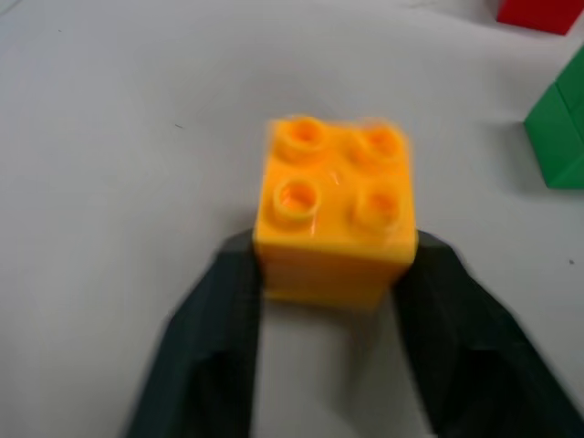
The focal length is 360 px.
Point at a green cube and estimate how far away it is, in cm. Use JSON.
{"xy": [554, 130], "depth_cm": 11.8}
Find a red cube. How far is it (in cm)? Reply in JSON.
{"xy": [548, 15], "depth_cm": 15.8}
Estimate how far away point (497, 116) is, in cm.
13.9
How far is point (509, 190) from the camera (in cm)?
12.2
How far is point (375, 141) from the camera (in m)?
0.089
